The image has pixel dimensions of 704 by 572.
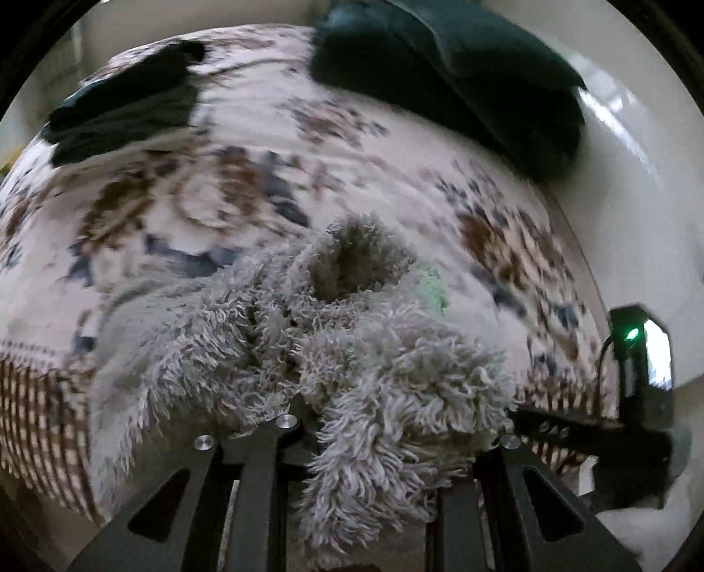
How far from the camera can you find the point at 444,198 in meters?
0.445

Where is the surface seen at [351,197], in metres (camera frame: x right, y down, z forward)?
(-0.001, -0.130, 0.388)

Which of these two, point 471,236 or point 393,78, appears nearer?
point 471,236

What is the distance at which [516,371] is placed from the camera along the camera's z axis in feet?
0.983

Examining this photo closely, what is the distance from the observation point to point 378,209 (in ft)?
1.275

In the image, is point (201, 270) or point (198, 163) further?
point (198, 163)

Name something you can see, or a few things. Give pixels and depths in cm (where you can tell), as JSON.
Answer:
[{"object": "dark green cushion", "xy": [450, 78], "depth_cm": 46.7}, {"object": "flowered bed cover", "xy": [246, 144], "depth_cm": 40.1}, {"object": "dark folded garment", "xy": [127, 109]}, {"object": "fluffy grey pants", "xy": [352, 334]}]

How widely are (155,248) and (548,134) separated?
33.52 inches

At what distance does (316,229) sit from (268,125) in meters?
0.273

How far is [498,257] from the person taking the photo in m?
0.408

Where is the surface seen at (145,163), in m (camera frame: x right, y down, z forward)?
(-0.358, -0.217, 0.338)

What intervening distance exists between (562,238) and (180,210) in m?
0.794

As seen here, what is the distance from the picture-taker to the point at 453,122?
592 millimetres

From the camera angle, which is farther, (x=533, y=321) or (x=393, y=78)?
(x=393, y=78)

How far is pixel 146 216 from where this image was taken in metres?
0.296

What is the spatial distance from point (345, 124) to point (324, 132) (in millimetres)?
62

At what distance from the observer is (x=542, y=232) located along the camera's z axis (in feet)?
1.643

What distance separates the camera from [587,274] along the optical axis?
0.513 m
